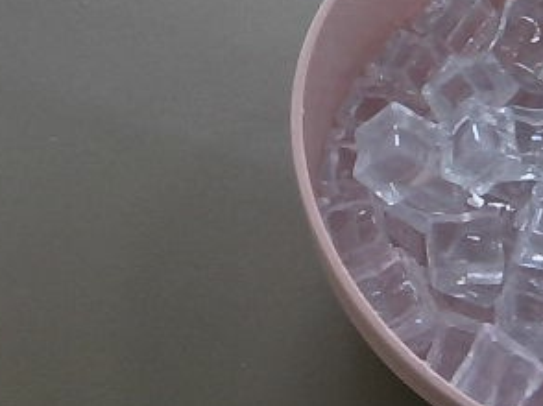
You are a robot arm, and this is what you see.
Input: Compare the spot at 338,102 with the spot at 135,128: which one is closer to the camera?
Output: spot at 338,102
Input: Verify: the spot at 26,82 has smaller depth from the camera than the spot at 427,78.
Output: no
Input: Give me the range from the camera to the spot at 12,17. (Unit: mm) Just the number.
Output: 376
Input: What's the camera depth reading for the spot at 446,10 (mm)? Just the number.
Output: 313
